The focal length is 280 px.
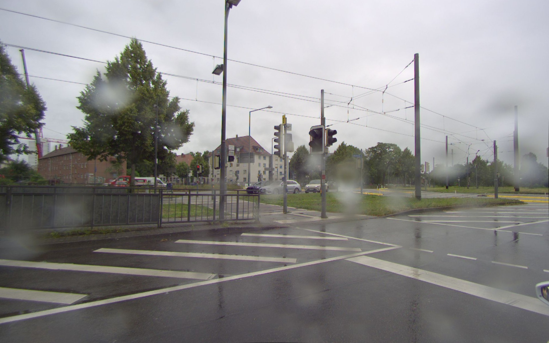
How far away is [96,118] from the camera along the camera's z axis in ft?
83.2

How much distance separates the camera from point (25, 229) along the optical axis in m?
5.87

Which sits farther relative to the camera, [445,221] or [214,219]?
[445,221]

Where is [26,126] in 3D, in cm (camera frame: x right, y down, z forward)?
(-2254, -412, 2540)

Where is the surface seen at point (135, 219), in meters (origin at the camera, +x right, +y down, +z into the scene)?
(-3.40, 1.07, 6.81)

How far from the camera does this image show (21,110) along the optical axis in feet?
74.6

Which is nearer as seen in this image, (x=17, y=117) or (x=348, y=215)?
(x=348, y=215)

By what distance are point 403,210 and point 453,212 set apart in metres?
1.86

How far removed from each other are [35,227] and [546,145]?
114 feet

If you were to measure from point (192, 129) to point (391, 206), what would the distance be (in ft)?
76.4

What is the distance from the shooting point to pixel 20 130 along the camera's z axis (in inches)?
960

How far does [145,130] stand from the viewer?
26865 millimetres

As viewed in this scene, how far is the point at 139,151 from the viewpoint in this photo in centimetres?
2837

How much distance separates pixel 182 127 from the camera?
94.9 ft

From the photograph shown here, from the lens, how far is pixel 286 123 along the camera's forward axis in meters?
12.6

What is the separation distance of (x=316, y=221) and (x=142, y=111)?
21.7 m

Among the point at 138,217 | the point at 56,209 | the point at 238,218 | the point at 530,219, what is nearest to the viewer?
the point at 56,209

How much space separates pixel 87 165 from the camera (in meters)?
72.1

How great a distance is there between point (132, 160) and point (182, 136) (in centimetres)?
542

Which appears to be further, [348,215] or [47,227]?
[348,215]

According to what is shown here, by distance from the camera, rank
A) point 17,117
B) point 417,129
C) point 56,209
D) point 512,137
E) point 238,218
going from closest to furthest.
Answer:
1. point 56,209
2. point 238,218
3. point 417,129
4. point 17,117
5. point 512,137

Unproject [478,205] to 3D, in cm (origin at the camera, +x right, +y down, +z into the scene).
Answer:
(966, 149, 1347)

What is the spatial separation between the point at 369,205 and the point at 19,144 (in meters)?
29.3
